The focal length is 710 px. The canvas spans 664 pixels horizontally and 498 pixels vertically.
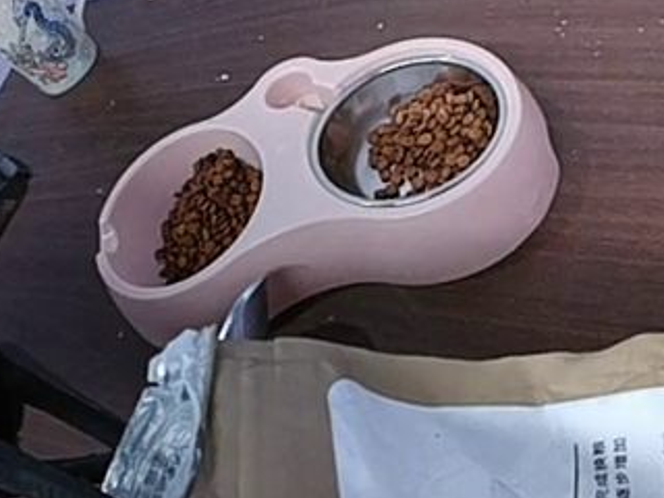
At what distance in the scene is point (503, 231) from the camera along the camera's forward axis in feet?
1.25

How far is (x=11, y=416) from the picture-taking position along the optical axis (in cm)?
25.2

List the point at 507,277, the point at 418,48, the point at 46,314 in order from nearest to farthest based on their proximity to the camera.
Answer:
the point at 507,277
the point at 418,48
the point at 46,314

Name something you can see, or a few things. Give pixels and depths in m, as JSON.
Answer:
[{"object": "pink double bowl", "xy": [208, 210], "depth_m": 0.462}]

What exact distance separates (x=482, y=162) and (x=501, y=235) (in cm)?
4.3

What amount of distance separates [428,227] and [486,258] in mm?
41

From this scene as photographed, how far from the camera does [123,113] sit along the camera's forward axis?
62.1cm

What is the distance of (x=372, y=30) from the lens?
1.769ft

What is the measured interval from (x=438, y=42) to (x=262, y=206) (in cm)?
15.1

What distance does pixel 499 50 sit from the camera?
47.5 cm

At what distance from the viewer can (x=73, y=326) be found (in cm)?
50.1

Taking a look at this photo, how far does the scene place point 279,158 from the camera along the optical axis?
16.82 inches

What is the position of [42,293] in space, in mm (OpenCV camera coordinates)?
(-234, 32, 537)

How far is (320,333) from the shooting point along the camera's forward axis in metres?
0.41

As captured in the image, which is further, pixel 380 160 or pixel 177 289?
pixel 380 160

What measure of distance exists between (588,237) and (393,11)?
0.861ft

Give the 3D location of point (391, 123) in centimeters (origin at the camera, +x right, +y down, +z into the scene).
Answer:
(3.8, -8.0, 44.5)

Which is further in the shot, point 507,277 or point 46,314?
point 46,314
